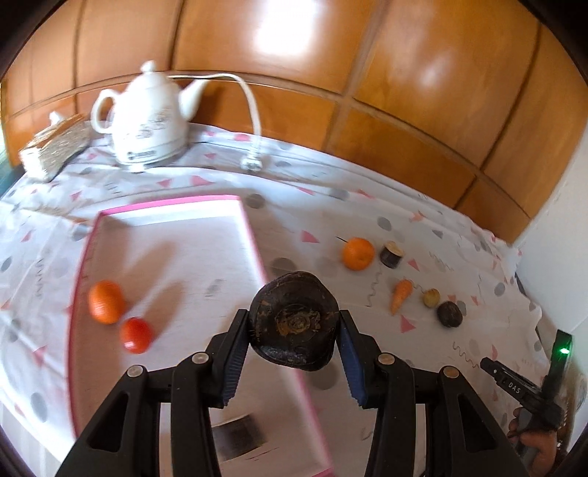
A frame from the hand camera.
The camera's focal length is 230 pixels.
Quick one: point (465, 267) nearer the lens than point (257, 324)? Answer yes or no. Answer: No.
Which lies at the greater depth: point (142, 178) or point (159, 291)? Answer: point (142, 178)
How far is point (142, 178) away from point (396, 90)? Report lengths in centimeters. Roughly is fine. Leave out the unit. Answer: 49
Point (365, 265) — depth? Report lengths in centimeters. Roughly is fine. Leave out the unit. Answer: 27
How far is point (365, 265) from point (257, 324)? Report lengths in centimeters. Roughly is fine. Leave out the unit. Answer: 20
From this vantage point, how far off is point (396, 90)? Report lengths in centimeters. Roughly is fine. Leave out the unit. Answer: 32
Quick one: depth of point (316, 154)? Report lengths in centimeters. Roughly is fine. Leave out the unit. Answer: 43
